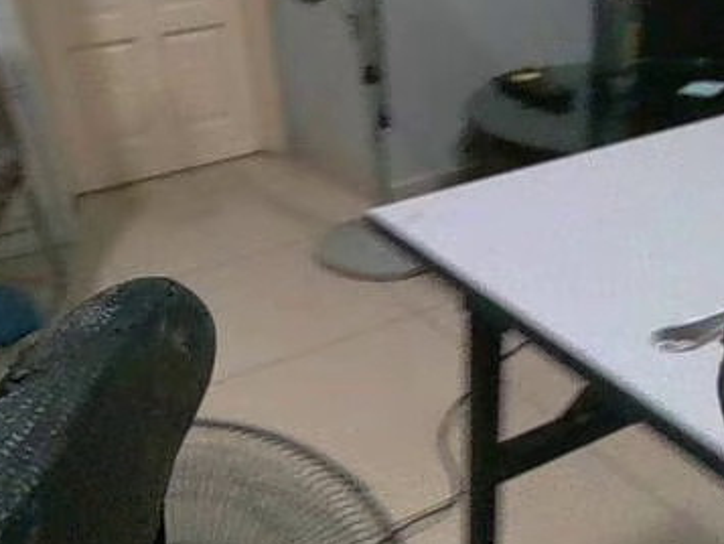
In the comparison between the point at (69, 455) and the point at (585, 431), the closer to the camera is the point at (69, 455).
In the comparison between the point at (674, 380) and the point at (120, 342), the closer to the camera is the point at (120, 342).
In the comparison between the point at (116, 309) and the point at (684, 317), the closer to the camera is the point at (116, 309).
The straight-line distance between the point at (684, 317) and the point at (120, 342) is 418 mm.
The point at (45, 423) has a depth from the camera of 67 mm.
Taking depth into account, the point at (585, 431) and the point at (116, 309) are 621 mm apart.
